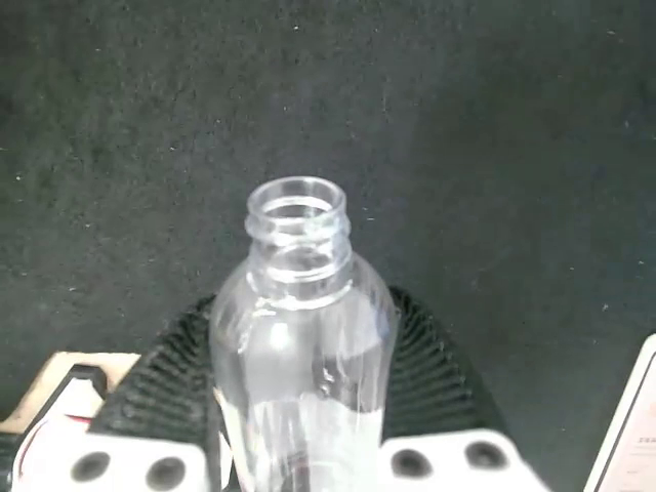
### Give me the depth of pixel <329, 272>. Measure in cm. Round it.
Roughly 11 centimetres.

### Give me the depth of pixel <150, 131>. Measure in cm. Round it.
Roughly 20 centimetres.

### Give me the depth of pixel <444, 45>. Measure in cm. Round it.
Roughly 20 centimetres.

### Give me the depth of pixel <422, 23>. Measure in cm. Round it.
Roughly 19 centimetres.

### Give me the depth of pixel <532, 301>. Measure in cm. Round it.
Roughly 24 centimetres.

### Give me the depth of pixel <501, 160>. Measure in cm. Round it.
Roughly 21 centimetres.

